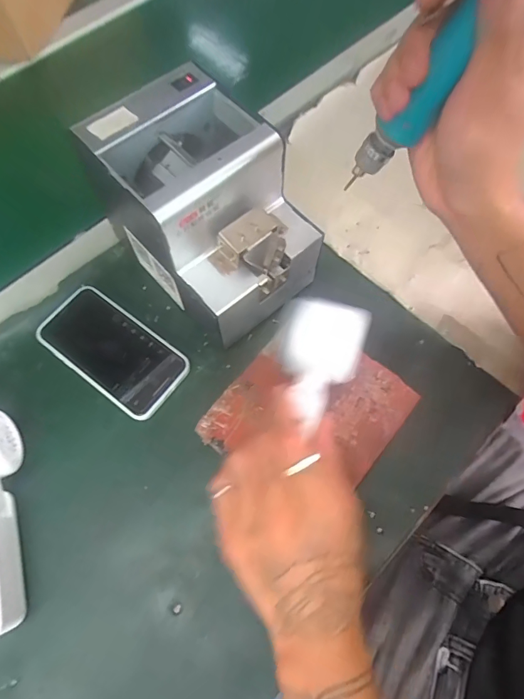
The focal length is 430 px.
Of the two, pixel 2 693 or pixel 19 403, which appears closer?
pixel 2 693

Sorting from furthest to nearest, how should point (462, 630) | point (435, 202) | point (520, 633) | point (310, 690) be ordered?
point (462, 630)
point (520, 633)
point (435, 202)
point (310, 690)

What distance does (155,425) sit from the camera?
0.392 meters

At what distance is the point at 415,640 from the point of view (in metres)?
0.427

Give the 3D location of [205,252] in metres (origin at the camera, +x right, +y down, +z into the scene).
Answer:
(-0.049, -0.084, 0.373)

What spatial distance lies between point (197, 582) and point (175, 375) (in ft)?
0.574

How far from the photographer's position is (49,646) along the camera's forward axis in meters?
0.330

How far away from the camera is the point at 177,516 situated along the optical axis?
0.359 meters

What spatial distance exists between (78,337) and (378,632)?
0.431m

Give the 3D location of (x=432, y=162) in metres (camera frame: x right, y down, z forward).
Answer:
(0.110, -0.121, 0.277)

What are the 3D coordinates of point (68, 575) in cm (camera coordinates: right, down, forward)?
(-15.8, 18.4, 34.9)

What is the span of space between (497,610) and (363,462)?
224 millimetres

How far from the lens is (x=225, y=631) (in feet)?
1.086

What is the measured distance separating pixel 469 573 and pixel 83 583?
366 millimetres

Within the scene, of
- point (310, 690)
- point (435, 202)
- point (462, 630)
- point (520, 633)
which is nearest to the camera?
point (310, 690)

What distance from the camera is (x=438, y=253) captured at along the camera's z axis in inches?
18.34

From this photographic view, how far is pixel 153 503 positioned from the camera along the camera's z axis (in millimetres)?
365

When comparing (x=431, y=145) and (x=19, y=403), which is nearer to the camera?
(x=431, y=145)

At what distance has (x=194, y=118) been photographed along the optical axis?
1.208ft

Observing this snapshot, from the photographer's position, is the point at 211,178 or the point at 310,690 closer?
the point at 310,690

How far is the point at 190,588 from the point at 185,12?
1472 millimetres

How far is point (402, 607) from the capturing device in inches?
17.72

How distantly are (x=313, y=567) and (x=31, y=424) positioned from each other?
0.971ft
